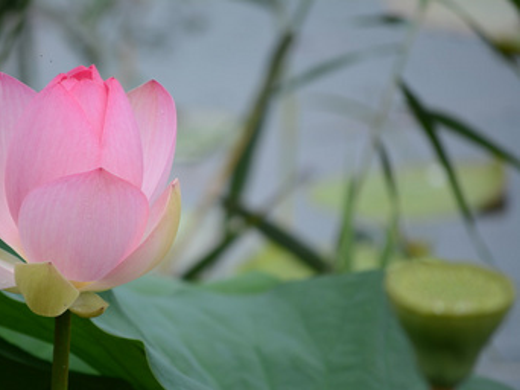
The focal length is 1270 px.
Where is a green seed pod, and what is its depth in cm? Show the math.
Location: (447, 314)
Opposite edges: (437, 261), (461, 380)
Apparent span = √((461 − 437)² + (380 − 261)²) = 121 px
Physical span ≈ 6.5 cm
Depth = focal length × physical span / apparent span = 1270 × 6.5 / 121 = 68.2 cm
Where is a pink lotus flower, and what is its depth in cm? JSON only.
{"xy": [55, 191], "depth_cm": 79.7}
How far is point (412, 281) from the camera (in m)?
0.683
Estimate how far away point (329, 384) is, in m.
1.217
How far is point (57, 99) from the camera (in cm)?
82.5
